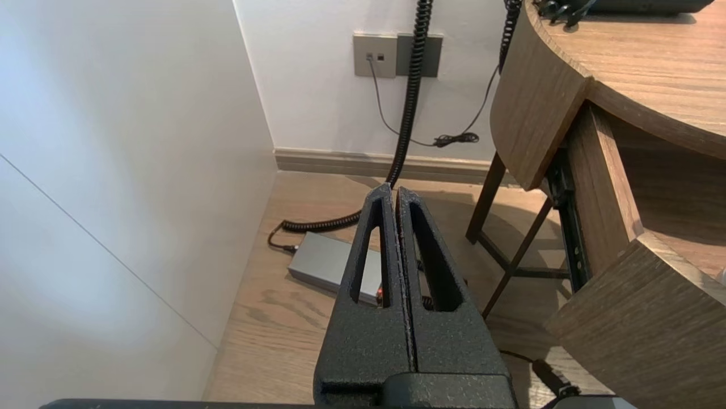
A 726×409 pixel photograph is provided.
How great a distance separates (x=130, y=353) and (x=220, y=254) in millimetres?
249

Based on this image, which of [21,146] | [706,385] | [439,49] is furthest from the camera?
[439,49]

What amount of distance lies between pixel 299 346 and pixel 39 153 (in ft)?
1.733

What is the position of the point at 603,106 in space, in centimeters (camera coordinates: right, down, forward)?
(20.6, -8.9, 31.5)

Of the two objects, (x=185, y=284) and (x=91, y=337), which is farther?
(x=185, y=284)

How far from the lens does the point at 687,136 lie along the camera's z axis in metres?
0.282

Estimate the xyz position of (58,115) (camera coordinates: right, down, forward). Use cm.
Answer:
(-29.7, -9.1, 35.3)

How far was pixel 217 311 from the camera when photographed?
708 millimetres

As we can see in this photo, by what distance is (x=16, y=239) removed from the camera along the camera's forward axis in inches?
12.75

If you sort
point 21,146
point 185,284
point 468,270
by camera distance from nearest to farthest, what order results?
point 21,146, point 185,284, point 468,270

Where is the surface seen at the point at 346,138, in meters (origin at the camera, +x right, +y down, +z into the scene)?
(-0.044, -0.175, 0.903)

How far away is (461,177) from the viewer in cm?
95.8

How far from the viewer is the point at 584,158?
335mm

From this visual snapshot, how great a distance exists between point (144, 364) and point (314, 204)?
1.699ft

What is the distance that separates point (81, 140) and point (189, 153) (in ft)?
0.651

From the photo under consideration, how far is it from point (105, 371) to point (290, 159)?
0.635m

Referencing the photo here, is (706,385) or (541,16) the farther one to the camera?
(541,16)

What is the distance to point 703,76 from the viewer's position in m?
0.313

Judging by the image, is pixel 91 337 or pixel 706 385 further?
pixel 91 337

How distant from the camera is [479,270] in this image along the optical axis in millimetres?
829

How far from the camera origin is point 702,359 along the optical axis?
21.0 centimetres

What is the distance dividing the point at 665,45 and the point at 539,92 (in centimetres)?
11.9

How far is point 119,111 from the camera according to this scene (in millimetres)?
428
